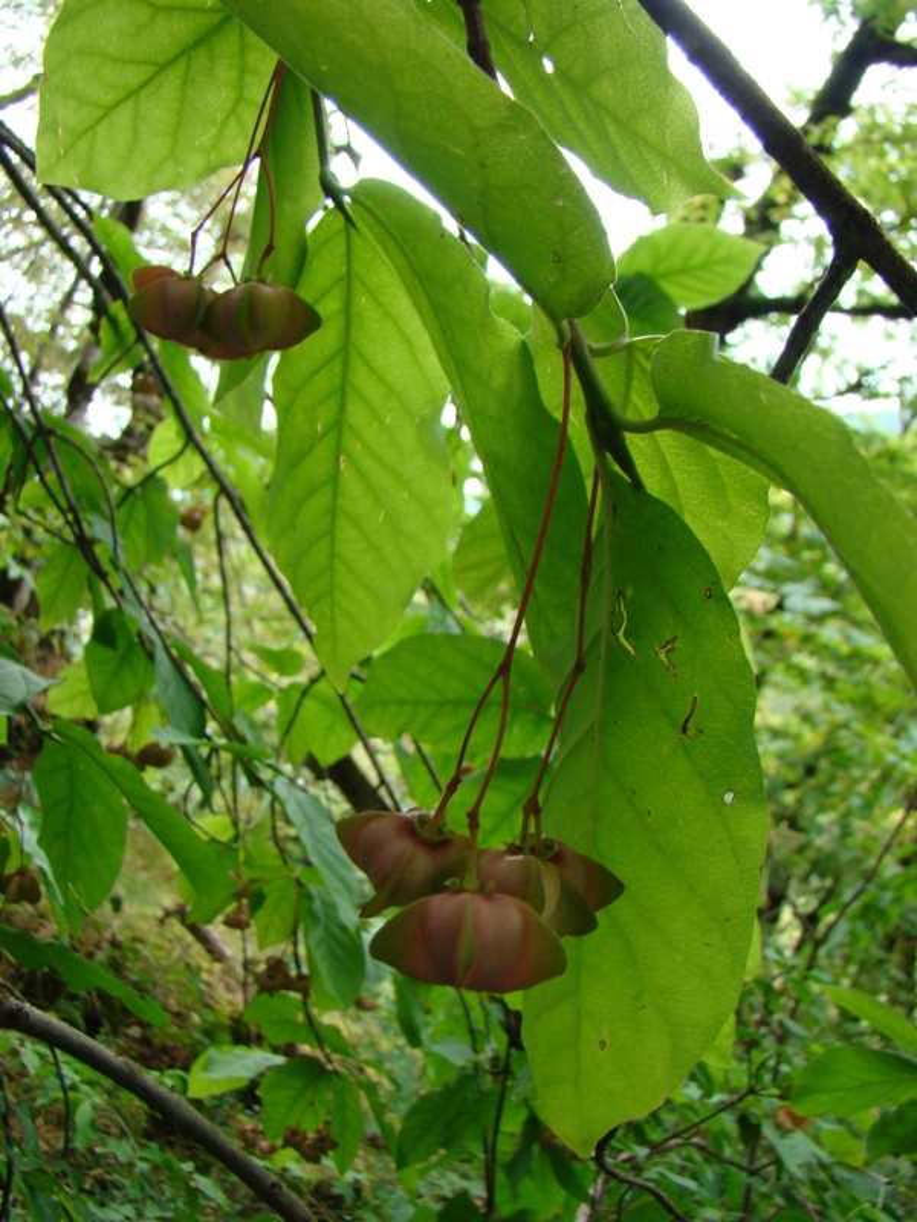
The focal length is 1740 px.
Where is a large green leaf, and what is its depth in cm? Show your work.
Position in the image: (653, 825)
Edge pixels: (589, 1150), (676, 518)
Size in the image = sqrt((676 - 589)^2 + (1150 - 518)^2) = 638 px
Real size: about 8.1 cm
Distance from the camera = focal length * real size / size in the image = 1740 * 8.1 / 638 = 22.1 cm
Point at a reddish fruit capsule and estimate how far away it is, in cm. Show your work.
Position in the image: (471, 943)
Edge pixels: (376, 934), (564, 952)
Size in the image = sqrt((564 - 376)^2 + (952 - 934)^2) = 189 px
Real size: about 2.1 cm
Distance from the camera = focal length * real size / size in the image = 1740 * 2.1 / 189 = 19.3 cm
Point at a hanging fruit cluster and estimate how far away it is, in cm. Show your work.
Position in the image: (466, 879)
Edge pixels: (453, 984), (567, 347)
Size in the image = sqrt((567 - 453)^2 + (984 - 347)^2) = 647 px
Real size: about 7.5 cm
Distance from the camera = focal length * real size / size in the image = 1740 * 7.5 / 647 = 20.2 cm
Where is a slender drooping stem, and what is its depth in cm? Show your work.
Position in the image: (508, 651)
Edge pixels: (471, 885), (567, 344)
Size in the image = sqrt((567 - 471)^2 + (885 - 344)^2) = 549 px
Real size: about 6.8 cm
Distance from the camera = focal length * real size / size in the image = 1740 * 6.8 / 549 = 21.6 cm
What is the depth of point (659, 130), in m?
0.254
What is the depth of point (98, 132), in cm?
29.4
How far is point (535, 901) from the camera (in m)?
0.203
